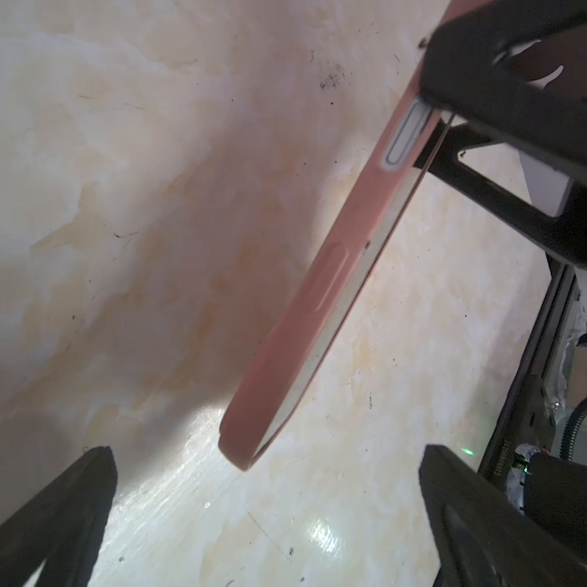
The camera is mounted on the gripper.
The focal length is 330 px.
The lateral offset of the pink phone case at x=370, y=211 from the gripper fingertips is 3 centimeters right.
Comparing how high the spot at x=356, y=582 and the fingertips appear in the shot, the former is lower.
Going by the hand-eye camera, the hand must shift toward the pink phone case up.
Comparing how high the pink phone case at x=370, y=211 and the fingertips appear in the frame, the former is higher.
